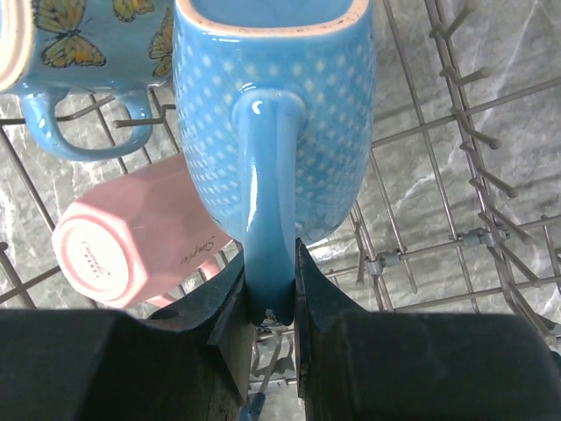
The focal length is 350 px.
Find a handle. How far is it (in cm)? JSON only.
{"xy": [269, 116], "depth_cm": 8.6}
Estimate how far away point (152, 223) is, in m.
0.182
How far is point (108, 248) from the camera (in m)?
0.175
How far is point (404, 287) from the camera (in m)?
0.309
